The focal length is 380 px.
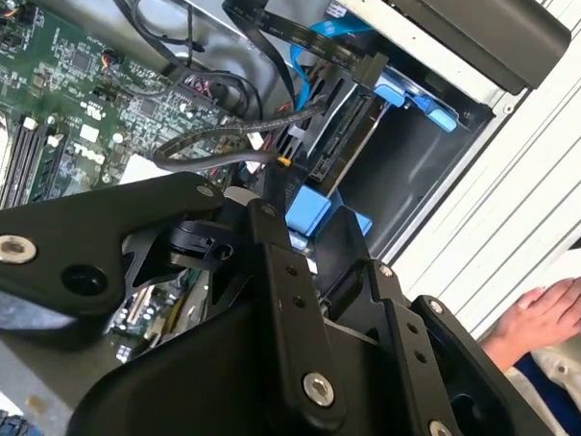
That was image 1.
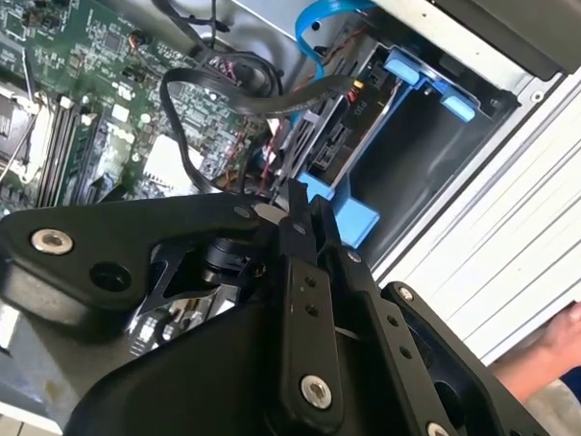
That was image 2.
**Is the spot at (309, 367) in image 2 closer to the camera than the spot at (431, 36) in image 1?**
Yes.

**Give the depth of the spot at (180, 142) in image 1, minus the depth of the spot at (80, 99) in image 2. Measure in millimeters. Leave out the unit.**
-148

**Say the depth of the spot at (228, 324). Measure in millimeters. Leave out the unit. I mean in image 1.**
80

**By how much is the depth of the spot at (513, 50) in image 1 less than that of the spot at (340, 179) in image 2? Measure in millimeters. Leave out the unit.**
40

